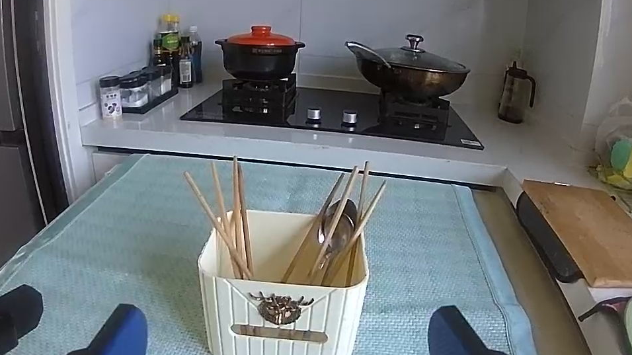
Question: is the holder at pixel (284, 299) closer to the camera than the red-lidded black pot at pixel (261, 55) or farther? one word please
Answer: Closer

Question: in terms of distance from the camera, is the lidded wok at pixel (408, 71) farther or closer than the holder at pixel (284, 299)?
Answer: Farther

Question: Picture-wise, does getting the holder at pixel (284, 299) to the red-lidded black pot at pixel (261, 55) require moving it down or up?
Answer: Up

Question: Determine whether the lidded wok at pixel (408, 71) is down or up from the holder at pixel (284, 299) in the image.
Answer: Up

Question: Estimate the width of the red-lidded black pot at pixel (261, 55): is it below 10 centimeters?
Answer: No

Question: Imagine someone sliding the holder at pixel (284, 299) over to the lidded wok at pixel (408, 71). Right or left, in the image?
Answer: Right

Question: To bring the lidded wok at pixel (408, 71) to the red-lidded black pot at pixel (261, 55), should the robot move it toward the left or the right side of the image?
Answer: Left

